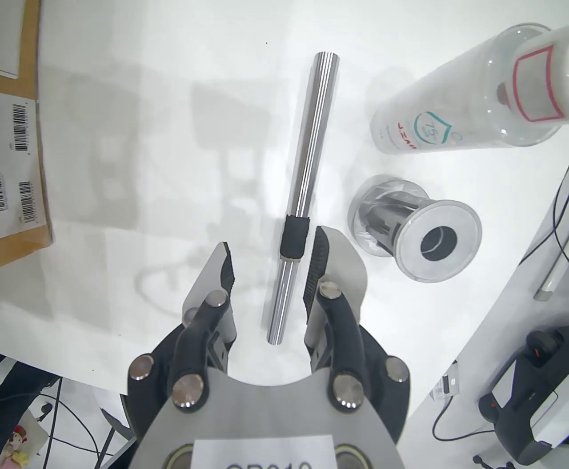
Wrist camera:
pixel column 218, row 327 depth value (mm) = 77
depth to pixel column 493, row 323 (mm) = 829
nearer of pixel column 92, row 270 and pixel column 164, row 180 = pixel column 164, row 180
pixel column 81, row 198 depth from viewpoint (mm) = 176
pixel column 83, row 257 depth (mm) = 195
measured distance pixel column 166, row 270 to pixel column 493, row 323 (mm) = 1217
pixel column 166, row 270 depth value (mm) = 196
